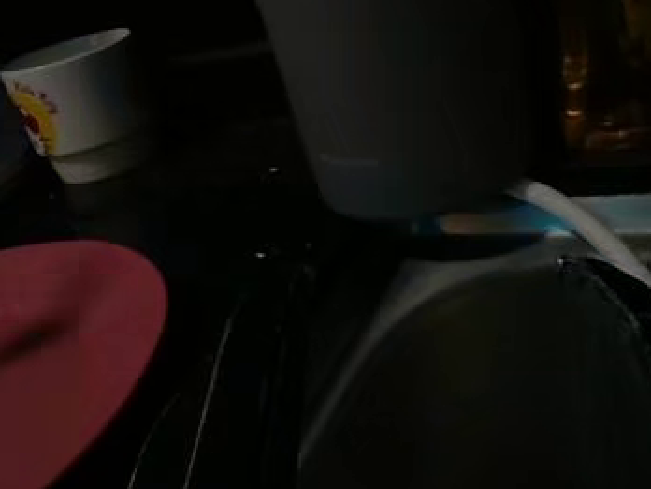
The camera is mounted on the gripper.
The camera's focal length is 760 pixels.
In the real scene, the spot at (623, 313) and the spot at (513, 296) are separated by 10.2 inches, point to point.
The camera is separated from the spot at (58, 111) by 18.8 inches.
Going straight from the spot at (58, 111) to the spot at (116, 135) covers 1.5 inches.
